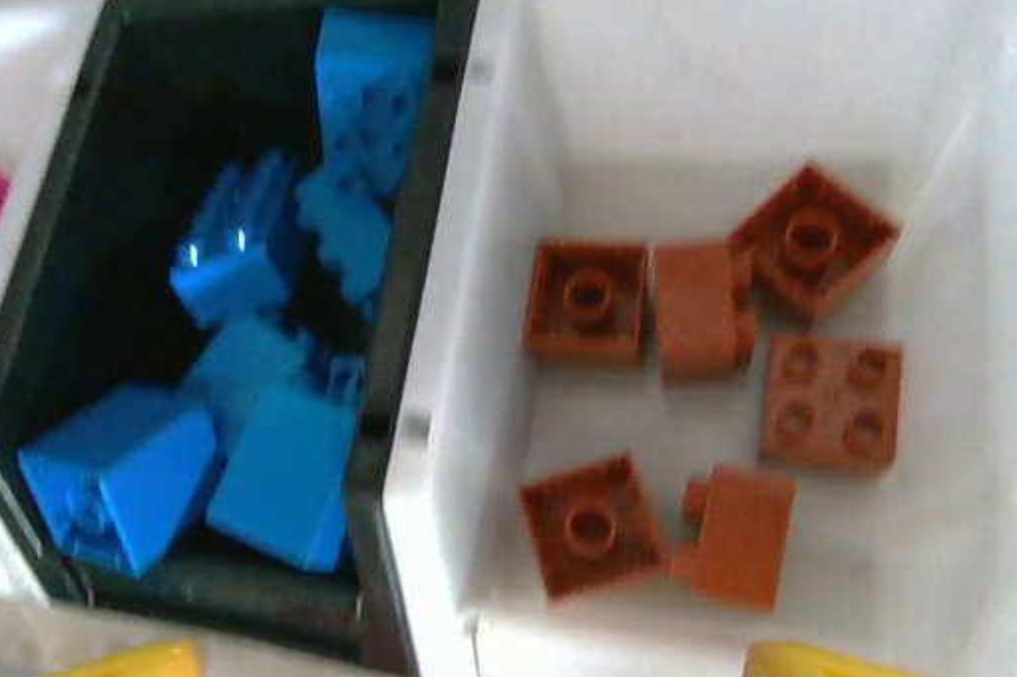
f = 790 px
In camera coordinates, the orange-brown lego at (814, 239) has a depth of 8 inches.
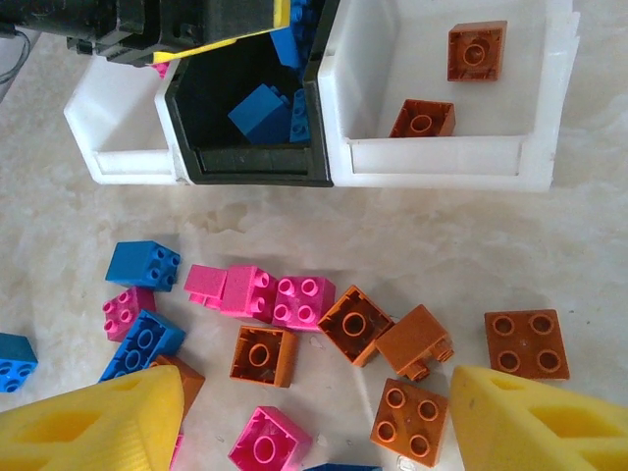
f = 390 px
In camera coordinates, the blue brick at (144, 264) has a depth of 11 inches.
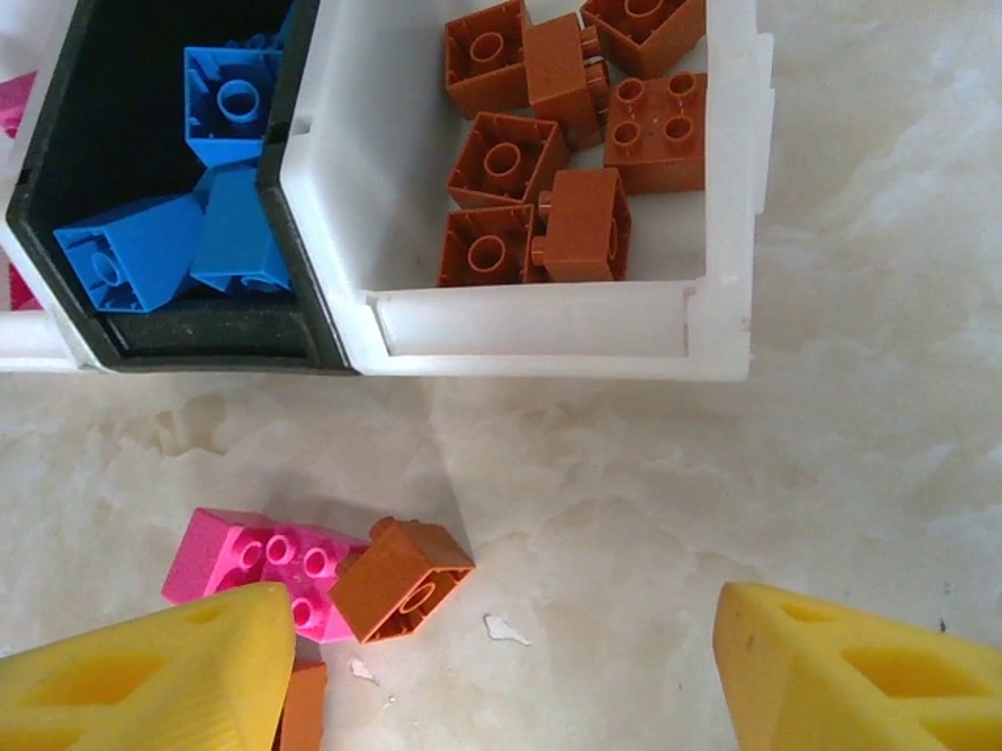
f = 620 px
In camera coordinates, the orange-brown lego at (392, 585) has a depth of 7 inches.
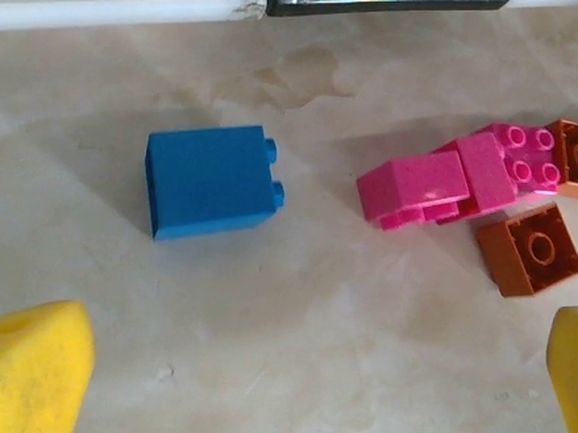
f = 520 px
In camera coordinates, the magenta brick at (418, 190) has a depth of 8 inches.
